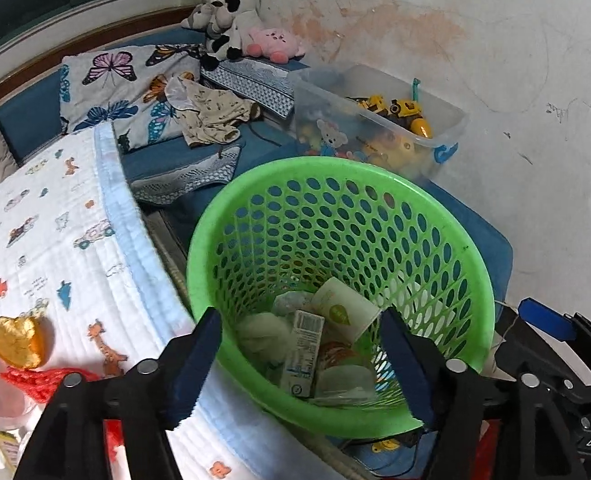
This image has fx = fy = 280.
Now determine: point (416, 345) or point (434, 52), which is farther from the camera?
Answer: point (434, 52)
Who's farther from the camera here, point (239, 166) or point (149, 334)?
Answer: point (239, 166)
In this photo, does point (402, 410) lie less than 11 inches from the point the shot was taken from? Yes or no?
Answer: yes
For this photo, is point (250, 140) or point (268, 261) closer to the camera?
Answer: point (268, 261)
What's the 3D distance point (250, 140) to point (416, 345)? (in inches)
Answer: 34.9 inches
